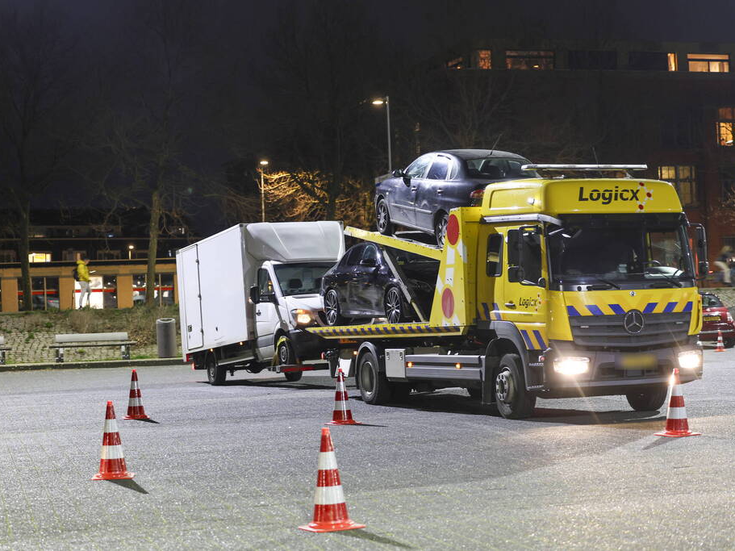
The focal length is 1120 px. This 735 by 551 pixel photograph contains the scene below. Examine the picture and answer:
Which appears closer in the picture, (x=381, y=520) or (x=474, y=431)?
(x=381, y=520)

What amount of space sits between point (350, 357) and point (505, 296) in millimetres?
4319

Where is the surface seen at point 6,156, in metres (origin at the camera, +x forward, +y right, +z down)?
(45.50, -14.55, -4.78)

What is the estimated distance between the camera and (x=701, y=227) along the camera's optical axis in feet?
44.8

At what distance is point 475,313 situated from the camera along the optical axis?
14.4 meters

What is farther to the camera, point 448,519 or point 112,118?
point 112,118

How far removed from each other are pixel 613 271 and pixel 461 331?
2.19m

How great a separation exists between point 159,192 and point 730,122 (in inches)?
1491

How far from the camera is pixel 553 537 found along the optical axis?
688 centimetres

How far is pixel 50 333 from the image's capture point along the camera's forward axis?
119 feet

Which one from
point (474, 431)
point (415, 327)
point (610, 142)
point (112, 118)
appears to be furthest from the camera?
point (610, 142)

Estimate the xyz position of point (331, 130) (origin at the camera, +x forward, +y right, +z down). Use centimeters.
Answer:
(4440, -143, -574)

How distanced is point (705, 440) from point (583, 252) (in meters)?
3.03

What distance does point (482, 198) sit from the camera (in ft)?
48.1

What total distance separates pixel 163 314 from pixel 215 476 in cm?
2799

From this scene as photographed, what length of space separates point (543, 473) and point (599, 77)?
47.5 m

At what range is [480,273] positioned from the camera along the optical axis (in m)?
14.4

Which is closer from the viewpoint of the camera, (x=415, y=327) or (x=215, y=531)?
(x=215, y=531)

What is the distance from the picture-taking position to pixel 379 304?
16.9 metres

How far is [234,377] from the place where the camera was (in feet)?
85.6

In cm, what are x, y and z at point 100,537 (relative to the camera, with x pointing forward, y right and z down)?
(732, -173, 170)

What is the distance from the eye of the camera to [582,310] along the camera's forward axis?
13055mm

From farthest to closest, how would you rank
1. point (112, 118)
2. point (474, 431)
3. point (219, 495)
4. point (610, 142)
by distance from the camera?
point (610, 142), point (112, 118), point (474, 431), point (219, 495)
